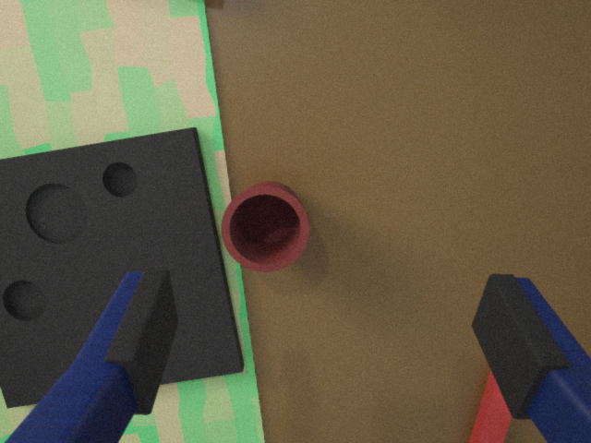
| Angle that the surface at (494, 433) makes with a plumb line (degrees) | 90 |
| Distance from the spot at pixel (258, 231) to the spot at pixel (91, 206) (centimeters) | 9 |
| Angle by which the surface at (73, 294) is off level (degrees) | 0 |
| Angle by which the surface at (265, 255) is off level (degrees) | 88 |
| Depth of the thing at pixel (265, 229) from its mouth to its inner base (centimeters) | 4 |
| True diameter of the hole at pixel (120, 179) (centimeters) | 2 |
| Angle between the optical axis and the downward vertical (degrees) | 11 |
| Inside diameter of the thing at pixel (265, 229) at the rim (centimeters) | 3 |
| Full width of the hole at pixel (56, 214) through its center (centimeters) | 3 |
